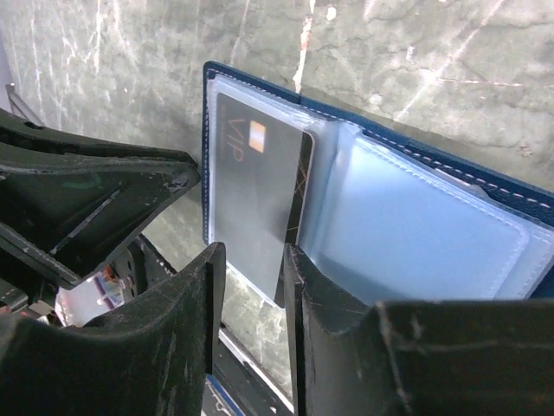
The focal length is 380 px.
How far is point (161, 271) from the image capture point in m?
0.302

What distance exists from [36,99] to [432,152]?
0.473 m

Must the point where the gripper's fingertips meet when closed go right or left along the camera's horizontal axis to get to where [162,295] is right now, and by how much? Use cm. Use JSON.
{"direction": "left", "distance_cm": 2.0}

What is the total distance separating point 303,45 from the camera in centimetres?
13.3

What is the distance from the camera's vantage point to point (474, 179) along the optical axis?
10.2 centimetres

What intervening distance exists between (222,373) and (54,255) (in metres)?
0.156

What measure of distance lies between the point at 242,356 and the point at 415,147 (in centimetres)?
18.5

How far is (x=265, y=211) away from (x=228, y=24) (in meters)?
0.080

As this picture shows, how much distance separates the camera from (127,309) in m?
0.084

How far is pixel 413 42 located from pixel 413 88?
0.012 metres

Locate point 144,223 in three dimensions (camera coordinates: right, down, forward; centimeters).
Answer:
(-7.0, 0.8, 19.6)

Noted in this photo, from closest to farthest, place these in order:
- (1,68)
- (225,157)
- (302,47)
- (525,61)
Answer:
(525,61) → (302,47) → (225,157) → (1,68)

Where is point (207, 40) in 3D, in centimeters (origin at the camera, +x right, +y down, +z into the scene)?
(-3.2, -7.7, 17.1)

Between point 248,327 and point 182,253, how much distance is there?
0.074 metres

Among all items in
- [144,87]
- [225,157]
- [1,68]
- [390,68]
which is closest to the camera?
[390,68]

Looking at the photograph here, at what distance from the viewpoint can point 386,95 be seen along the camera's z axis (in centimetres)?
11.6

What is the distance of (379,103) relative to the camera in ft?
0.389

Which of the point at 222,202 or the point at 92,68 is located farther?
the point at 92,68

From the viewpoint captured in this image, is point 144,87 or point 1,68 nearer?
point 144,87

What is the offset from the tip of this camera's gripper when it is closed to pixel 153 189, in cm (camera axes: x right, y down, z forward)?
(-5.5, -2.8, 4.2)

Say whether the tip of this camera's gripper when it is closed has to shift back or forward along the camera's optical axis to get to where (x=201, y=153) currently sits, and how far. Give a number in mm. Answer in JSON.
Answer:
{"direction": "forward", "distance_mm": 55}

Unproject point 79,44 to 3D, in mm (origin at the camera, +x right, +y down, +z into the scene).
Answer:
(-153, -126, 285)

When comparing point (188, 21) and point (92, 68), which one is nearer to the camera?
point (188, 21)

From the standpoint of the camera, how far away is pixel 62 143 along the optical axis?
0.570 feet

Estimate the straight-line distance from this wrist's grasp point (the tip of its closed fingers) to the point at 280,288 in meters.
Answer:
0.028

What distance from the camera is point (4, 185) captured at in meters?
0.158

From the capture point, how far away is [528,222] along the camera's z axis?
0.296 feet
